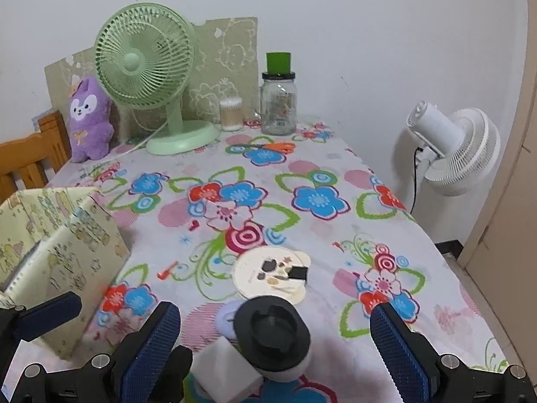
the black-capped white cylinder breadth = 5.6 centimetres
